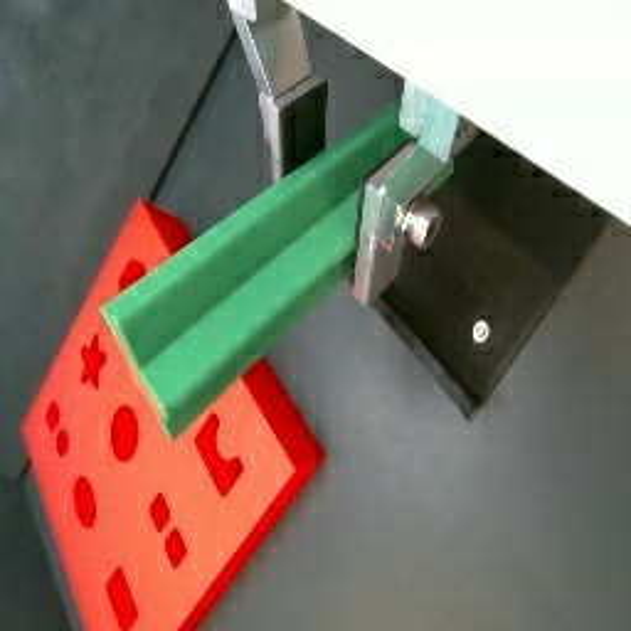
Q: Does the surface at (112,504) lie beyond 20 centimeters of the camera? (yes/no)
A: yes
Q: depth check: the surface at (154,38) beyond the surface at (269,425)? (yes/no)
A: yes
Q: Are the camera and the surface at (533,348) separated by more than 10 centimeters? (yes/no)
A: yes
